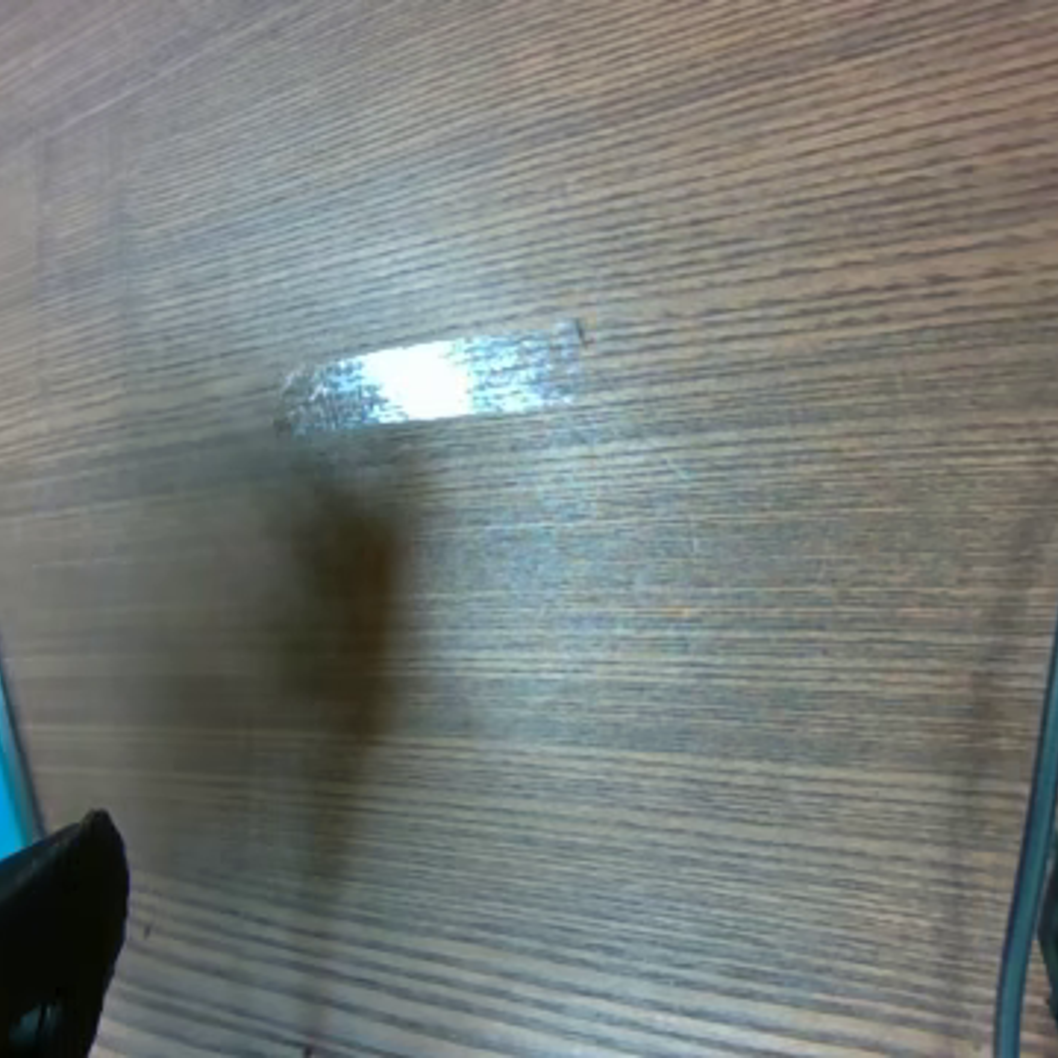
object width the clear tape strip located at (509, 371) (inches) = 0.7
